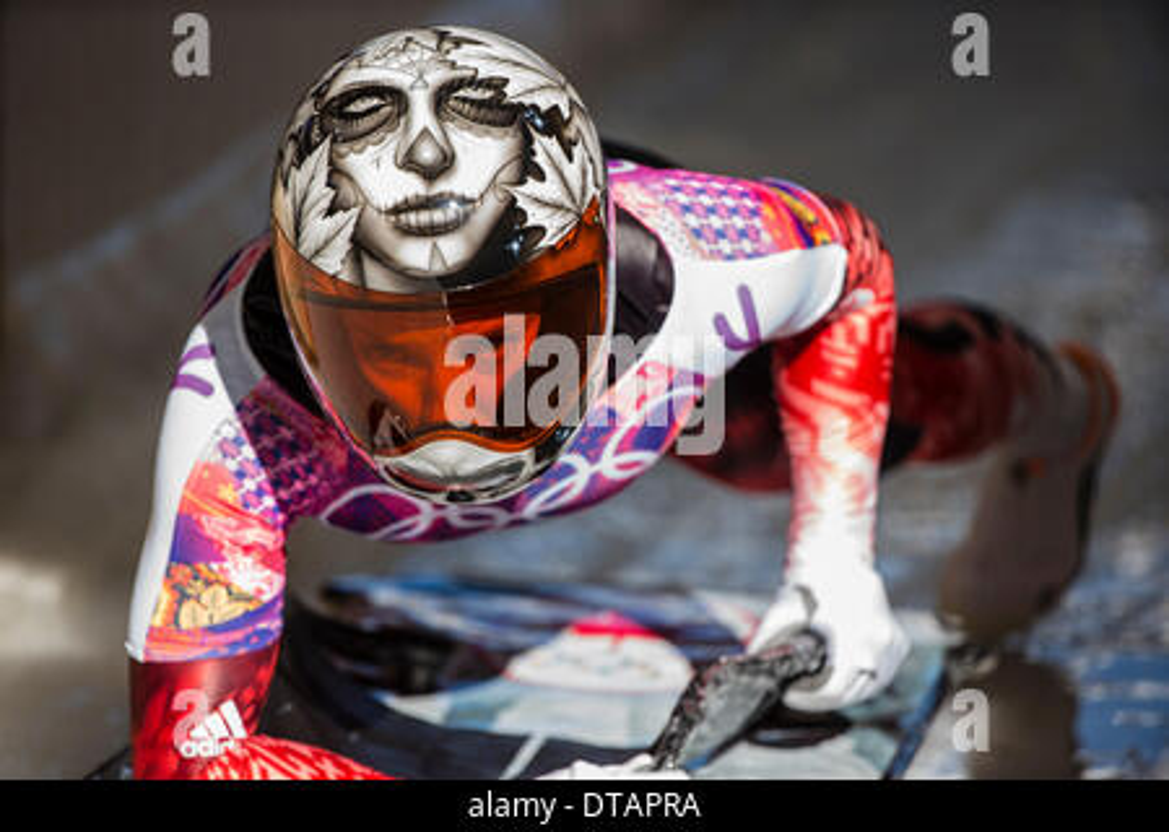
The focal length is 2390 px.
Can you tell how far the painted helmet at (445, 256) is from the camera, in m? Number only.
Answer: 1.745
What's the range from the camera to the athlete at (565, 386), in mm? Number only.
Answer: 1838
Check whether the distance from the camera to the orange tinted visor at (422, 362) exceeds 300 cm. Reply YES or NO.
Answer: NO
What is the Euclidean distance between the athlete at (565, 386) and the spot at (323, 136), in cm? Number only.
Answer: 26.4
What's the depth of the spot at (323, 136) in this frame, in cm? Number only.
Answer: 179.4
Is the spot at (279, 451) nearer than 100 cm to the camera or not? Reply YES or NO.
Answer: NO
